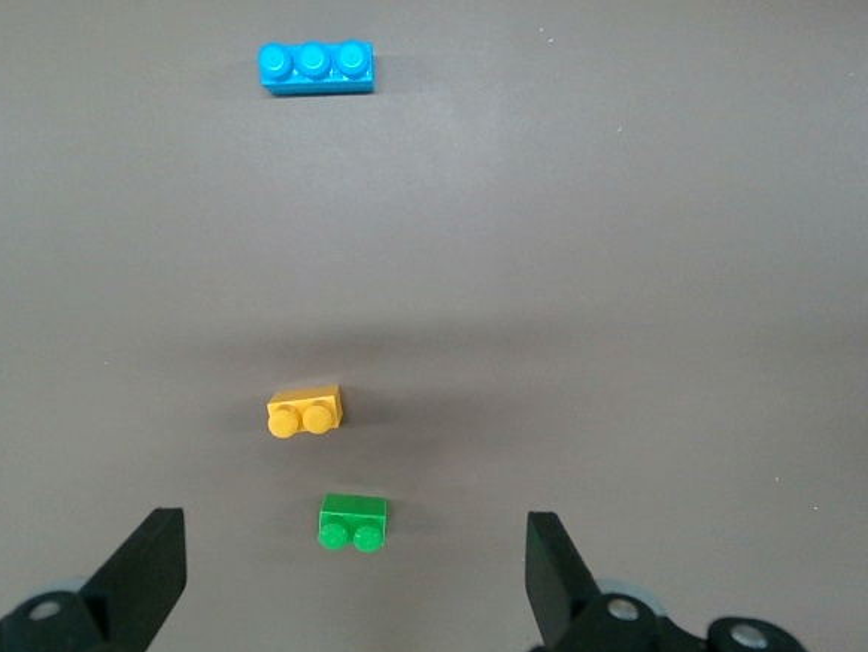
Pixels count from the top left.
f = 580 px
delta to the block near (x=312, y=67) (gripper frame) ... Left by 57 mm; up by 225 mm; forward by 320 mm.
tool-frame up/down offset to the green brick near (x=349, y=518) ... Down by 170 mm.
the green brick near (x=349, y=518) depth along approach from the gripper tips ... 362 mm.
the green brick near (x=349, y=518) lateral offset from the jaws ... Left by 33 mm.
